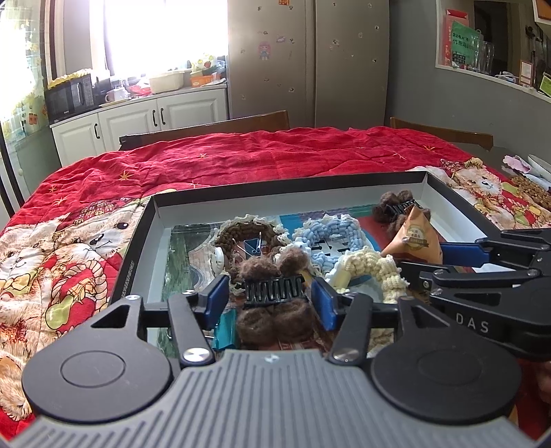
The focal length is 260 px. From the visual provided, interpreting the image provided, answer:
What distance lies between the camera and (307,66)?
1149 millimetres

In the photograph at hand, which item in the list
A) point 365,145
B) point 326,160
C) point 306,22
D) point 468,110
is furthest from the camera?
point 306,22

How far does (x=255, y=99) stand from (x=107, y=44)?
151.7 centimetres

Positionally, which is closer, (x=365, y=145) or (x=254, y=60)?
(x=365, y=145)

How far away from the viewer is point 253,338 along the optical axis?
0.129m

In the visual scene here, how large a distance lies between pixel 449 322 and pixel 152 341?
16.1 cm

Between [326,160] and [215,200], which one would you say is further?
[326,160]

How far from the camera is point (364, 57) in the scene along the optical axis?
1157 millimetres

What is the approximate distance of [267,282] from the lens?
0.147 meters

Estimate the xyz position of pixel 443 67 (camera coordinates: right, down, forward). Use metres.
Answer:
(0.832, -0.742, 0.883)

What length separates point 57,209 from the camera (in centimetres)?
28.5

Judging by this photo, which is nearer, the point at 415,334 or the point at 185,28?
the point at 415,334

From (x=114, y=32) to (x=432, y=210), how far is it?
238.6 cm

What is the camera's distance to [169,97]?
4.626 feet

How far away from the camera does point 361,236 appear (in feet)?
0.664

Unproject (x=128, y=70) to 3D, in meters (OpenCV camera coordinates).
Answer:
(-1.170, -1.210, 1.582)

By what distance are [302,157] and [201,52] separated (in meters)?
1.766

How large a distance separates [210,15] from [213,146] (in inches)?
71.83

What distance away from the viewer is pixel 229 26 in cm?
96.8

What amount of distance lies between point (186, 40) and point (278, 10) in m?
0.991

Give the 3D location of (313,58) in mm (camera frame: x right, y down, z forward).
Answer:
(209, -829, 1130)

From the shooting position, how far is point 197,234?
227 millimetres

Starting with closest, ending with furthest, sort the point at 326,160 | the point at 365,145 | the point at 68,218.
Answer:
1. the point at 68,218
2. the point at 326,160
3. the point at 365,145
